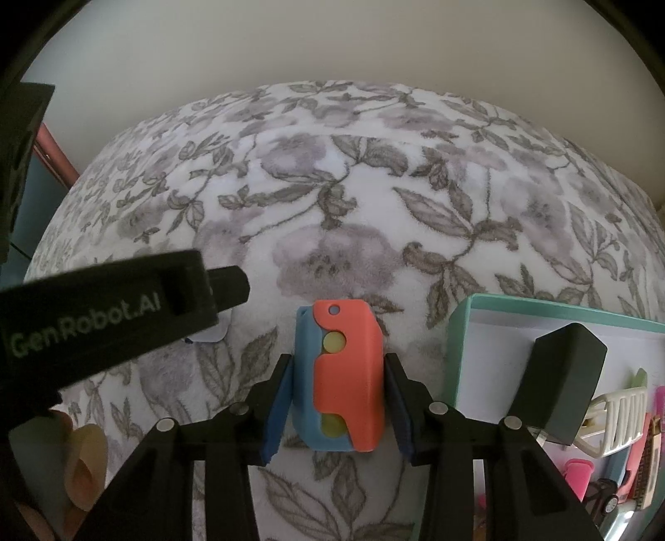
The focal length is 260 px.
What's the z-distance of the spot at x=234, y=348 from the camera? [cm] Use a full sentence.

The range from the camera to the spot at x=234, y=348 is 13.5 centimetres.

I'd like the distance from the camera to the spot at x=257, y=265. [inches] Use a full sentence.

The spot at x=257, y=265 appears at a camera distance of 6.1 inches.

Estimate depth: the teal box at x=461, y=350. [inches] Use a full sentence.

The distance from the camera to the teal box at x=461, y=350 is 3.6 inches.

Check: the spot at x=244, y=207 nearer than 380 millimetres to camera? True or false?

True

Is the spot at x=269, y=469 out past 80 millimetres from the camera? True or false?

True

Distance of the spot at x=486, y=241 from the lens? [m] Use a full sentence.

The camera is separated from the spot at x=486, y=241 by 0.142 metres.

